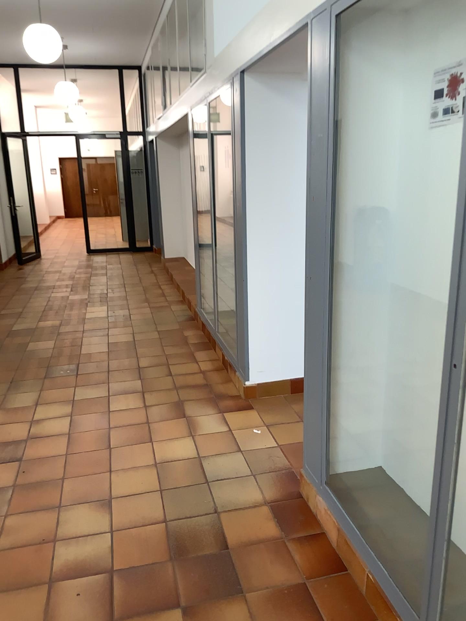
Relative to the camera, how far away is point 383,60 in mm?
2113

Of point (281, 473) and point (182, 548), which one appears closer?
point (182, 548)

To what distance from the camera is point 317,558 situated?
2141 mm

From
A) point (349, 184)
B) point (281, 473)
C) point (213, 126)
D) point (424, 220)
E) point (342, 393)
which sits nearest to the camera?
point (424, 220)

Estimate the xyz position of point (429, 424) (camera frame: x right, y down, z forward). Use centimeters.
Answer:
(79, 49, 207)

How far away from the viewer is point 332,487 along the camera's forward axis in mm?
2426

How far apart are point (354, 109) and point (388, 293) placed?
0.83m

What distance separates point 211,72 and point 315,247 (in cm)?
207

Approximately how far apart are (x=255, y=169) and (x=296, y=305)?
0.95 meters

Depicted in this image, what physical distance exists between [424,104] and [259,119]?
1473 mm

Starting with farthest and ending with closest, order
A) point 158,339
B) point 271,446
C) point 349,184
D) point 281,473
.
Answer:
1. point 158,339
2. point 271,446
3. point 281,473
4. point 349,184

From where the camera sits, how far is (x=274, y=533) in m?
2.29

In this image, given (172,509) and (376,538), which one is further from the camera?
(172,509)

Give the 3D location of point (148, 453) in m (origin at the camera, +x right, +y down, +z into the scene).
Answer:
(-0.48, 0.86, 2.96)

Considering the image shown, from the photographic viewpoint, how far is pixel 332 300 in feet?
7.66

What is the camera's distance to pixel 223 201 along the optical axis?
4297 millimetres

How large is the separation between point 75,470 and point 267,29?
2.50m

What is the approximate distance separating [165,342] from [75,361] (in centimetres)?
83

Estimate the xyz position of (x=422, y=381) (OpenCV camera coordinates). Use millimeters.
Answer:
(790, 320, 2141)

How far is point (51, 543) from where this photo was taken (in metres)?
2.26

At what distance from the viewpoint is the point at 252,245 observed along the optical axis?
3475 millimetres

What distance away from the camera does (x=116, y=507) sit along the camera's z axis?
250 cm

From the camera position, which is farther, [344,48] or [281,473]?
[281,473]
